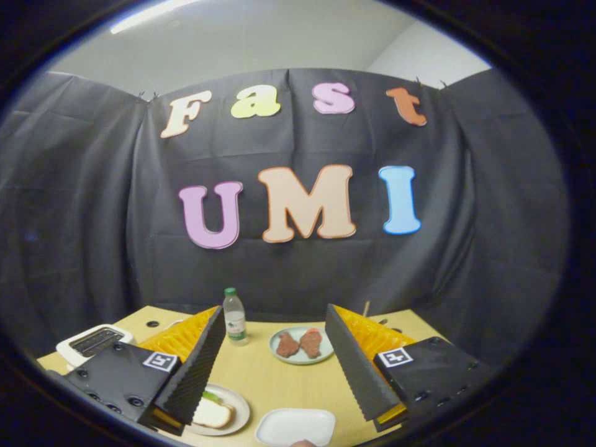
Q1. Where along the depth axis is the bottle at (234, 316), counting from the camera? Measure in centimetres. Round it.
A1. Looks like 50 centimeters.

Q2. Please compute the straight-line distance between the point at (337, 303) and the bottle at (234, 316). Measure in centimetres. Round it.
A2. Straight line: 41 centimeters.

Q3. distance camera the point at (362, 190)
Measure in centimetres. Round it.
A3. 71 centimeters, roughly.

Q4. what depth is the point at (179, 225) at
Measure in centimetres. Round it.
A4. 75 centimeters or so.

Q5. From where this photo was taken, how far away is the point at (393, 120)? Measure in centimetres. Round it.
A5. The depth is 70 centimeters.

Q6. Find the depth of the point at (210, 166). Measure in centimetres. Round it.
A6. 74 centimeters from the camera.

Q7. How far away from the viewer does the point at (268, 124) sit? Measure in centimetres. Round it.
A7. It's 72 centimeters away.

